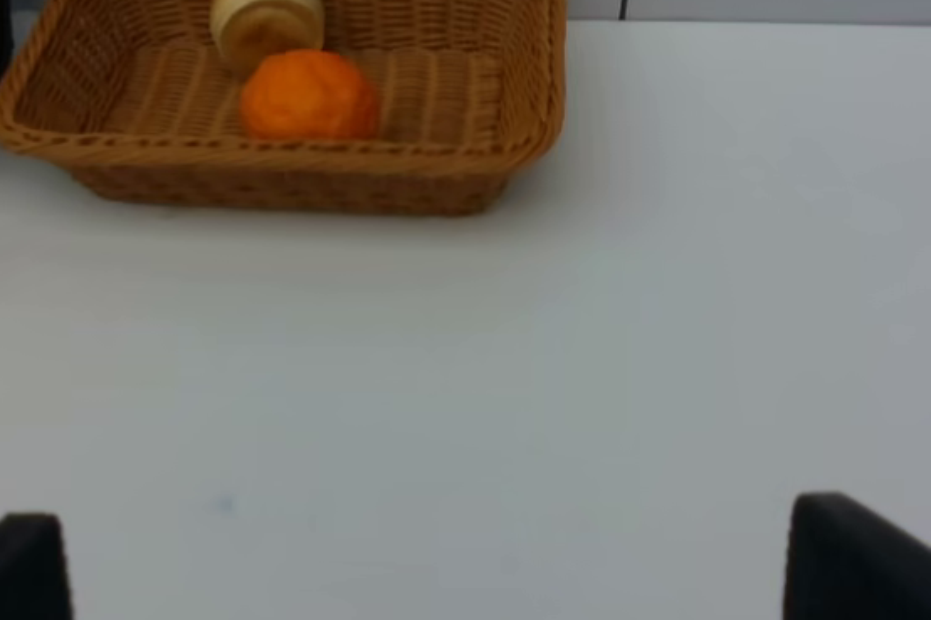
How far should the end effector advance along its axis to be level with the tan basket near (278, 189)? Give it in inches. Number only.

16.6

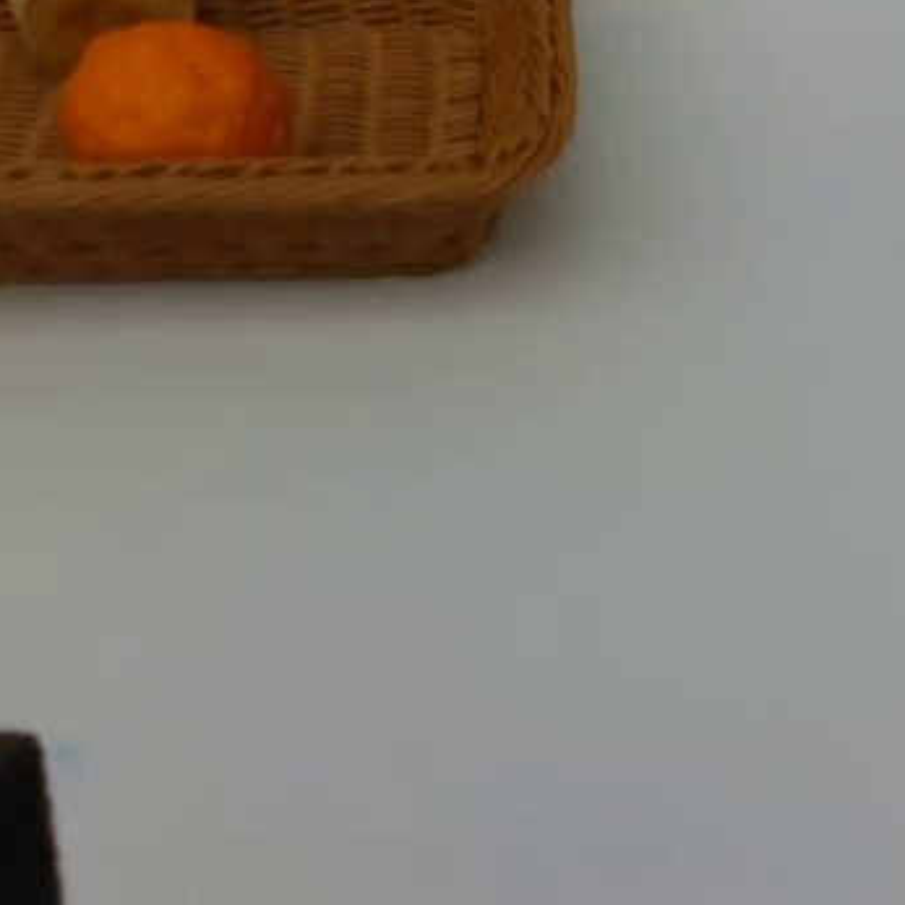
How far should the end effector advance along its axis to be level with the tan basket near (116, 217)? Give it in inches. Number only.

15.0

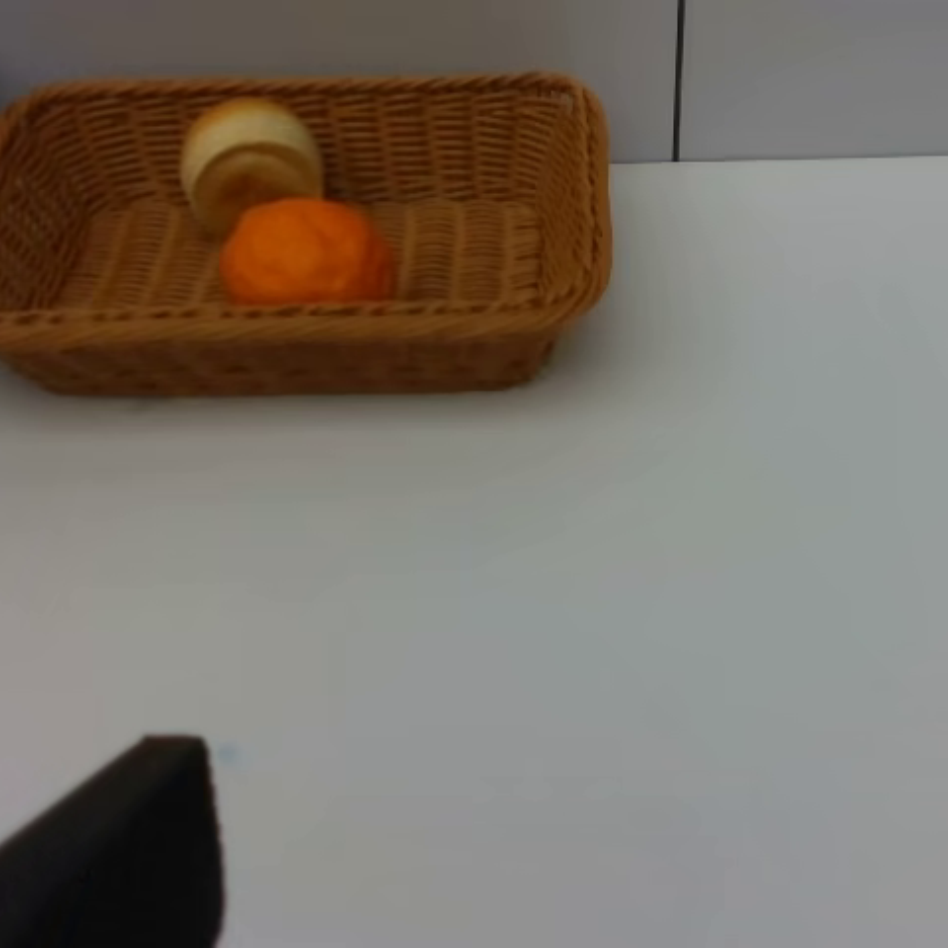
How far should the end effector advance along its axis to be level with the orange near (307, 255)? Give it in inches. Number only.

15.4

